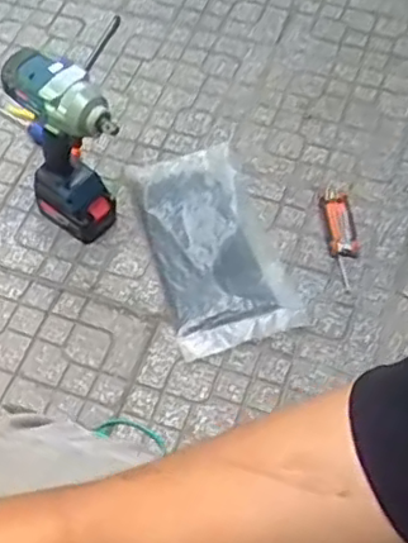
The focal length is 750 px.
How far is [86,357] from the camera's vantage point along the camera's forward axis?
987 millimetres

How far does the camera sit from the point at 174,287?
1031 mm

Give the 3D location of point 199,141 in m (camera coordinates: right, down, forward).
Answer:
(-0.008, -0.203, 1.191)

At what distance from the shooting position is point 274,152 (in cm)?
118.9

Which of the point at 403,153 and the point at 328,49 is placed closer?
the point at 403,153

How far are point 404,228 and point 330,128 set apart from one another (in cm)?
21.3

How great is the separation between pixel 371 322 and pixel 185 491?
0.778m

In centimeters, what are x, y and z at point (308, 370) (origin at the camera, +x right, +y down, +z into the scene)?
(13.5, 12.8, 97.6)

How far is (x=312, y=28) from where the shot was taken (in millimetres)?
1312

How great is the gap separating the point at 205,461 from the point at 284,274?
779mm

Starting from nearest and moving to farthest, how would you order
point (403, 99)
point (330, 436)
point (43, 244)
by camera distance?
point (330, 436) < point (43, 244) < point (403, 99)

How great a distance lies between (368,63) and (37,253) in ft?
1.997

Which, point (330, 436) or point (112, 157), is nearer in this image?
point (330, 436)

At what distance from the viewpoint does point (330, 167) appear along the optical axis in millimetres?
1159

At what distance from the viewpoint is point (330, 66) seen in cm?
127.1

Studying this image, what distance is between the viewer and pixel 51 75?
911mm

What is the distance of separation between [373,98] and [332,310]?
0.390 m

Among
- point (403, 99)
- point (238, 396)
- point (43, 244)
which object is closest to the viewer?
point (238, 396)

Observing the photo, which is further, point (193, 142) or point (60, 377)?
point (193, 142)

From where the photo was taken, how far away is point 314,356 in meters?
0.984

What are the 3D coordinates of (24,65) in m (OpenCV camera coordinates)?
(-0.221, -0.254, 0.927)

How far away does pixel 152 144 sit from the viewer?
1204 mm

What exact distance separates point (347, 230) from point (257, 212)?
13.1cm
